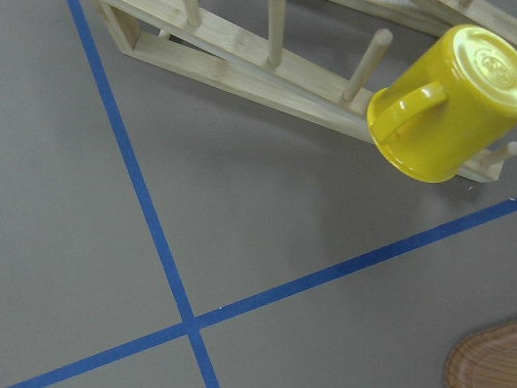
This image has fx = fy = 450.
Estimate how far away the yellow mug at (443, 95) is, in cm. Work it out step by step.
Real span ~ 6.5 cm
Endpoints: (415, 63), (487, 146)
Apparent span = sqrt((487 - 415)**2 + (146 - 63)**2) = 110 px
Distance from the camera = focal length * real span / apparent span = 450 * 6.5 / 110 = 26.6 cm
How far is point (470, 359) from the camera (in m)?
0.33
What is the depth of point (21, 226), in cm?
37.5
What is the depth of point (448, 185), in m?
0.35
